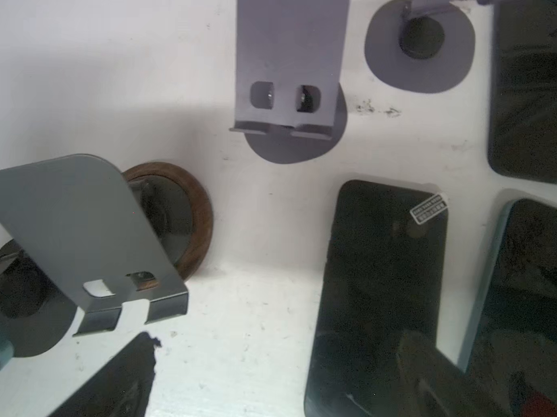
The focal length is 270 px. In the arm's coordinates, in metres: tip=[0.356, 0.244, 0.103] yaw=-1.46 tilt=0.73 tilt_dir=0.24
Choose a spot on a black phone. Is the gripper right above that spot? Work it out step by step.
Black phone: pixel (551, 91)
Spot straight below the gripper: (293, 307)
Offset right in the picture ≈ 0.186 m
Offset up in the picture ≈ 0.137 m
Picture right, in the arm's axes = (cos(yaw), sin(yaw)) = (cos(-1.46), sin(-1.46)) = (0.111, -0.994)
Picture up, in the arm's axes = (-sin(yaw), cos(yaw)) = (0.994, 0.111)
Move = offset right × picture right + offset up × picture up = 0.186 × (0.111, -0.994) + 0.137 × (0.994, 0.111) = (0.157, -0.170) m
Target = tip + move = (0.356, 0.244) + (0.157, -0.170) = (0.513, 0.074) m
Distance to move = √(0.157² + (-0.170)²) = 0.231 m
Lined up (within 0.02 m)? 0.231 ≥ 0.02, so no
